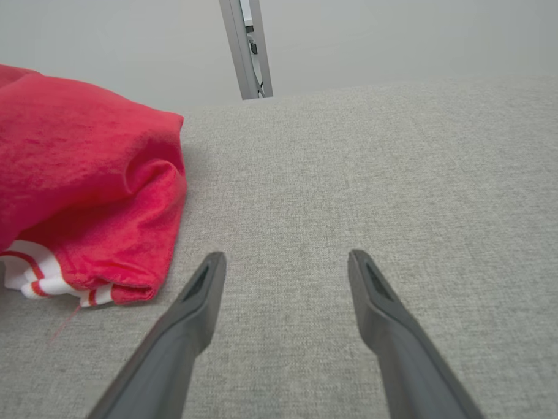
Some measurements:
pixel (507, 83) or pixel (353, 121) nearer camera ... pixel (353, 121)
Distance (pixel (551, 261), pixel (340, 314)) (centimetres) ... 10
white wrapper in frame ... nope
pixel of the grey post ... (241, 44)
